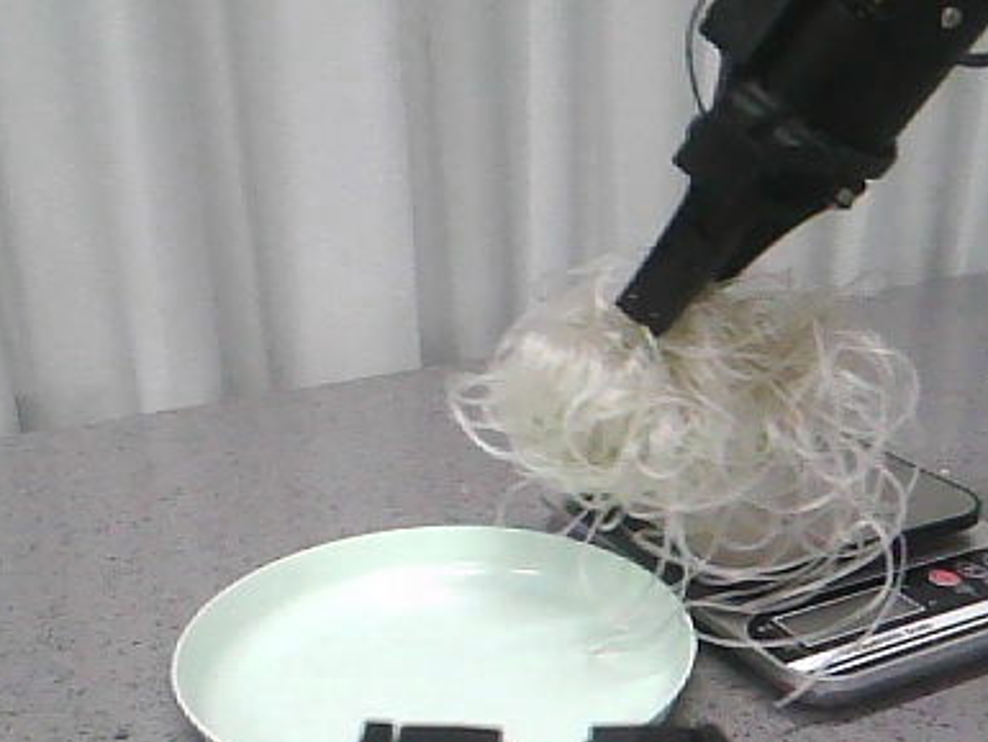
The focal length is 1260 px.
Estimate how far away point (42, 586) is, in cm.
54.7
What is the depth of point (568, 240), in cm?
86.1
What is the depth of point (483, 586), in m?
0.520
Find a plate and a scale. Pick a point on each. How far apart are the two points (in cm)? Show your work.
Plate: at (532, 638), depth ≈ 48.1 cm
Scale: at (984, 589), depth ≈ 47.6 cm
Offset in the image plane ≈ 17.2 cm
Depth offset = 48.1 − 47.6 = 0.5 cm
Straight-line distance = √(offset in the image plane² + depth offset²) = √(17.2² + 0.5²) = 17.2 cm
